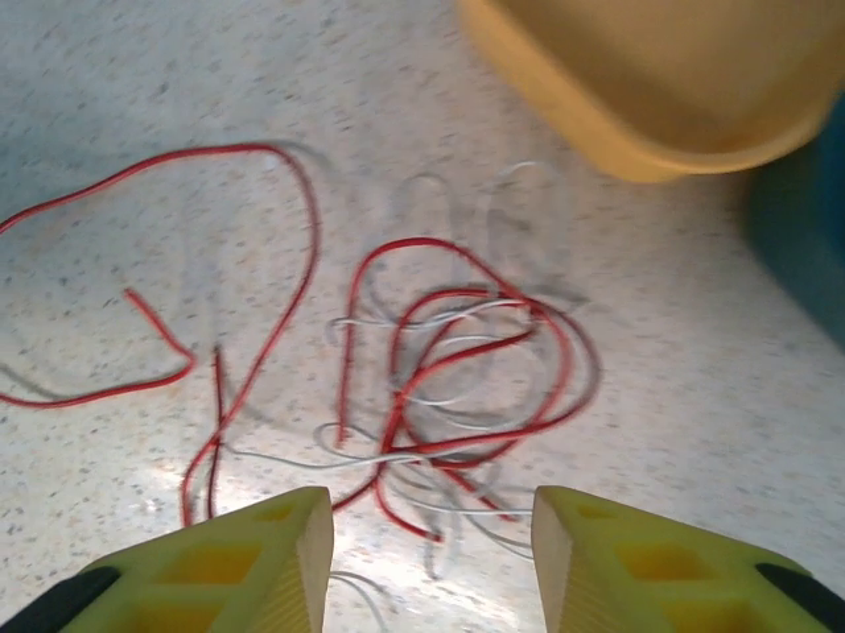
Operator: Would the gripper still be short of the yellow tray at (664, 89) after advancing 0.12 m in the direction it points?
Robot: yes
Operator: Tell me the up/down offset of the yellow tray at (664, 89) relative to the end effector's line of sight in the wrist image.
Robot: Jog 0.064 m up.
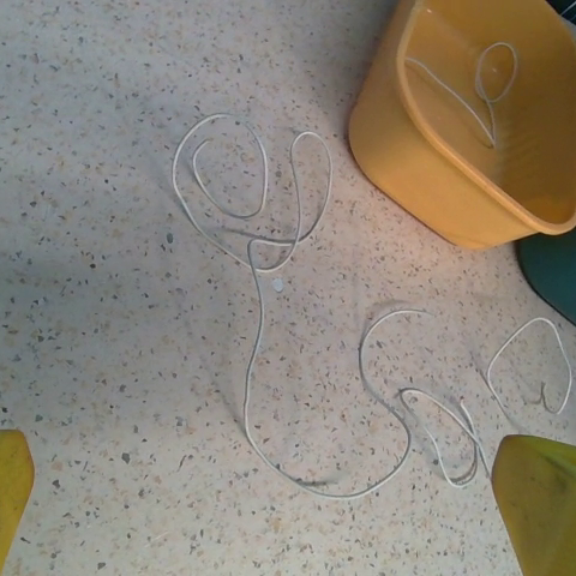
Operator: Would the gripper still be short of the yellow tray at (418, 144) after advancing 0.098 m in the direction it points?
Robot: yes
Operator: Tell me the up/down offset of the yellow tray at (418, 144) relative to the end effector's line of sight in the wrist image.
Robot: Jog 0.025 m up.
